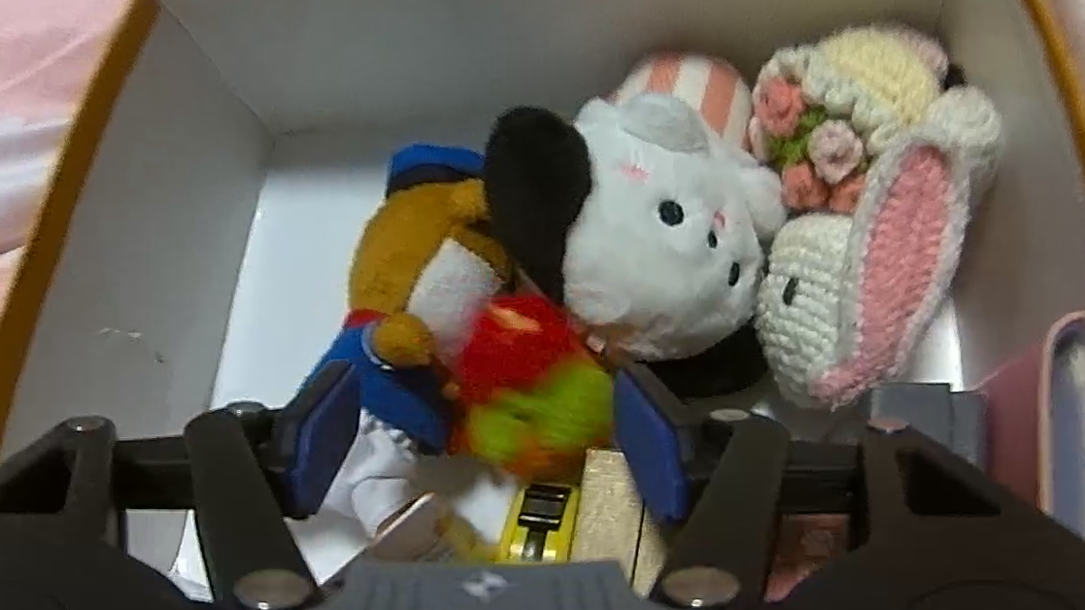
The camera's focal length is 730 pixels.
With y measured upward from the image's bottom edge, which of the plush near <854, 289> or the black ear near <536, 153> comes first when sorting by y ascending?
Answer: The plush.
Suppose someone rolled the black ear directly at the plush. Would it head toward the left or right of the photo?
Answer: Right.
Seen through the front of a slide of this image, which side holds the plush, left or right?
Answer: Right.
Suppose the left side of the image were blacked out. Would the part of the box near <255, 92> be hidden?
Answer: Yes.
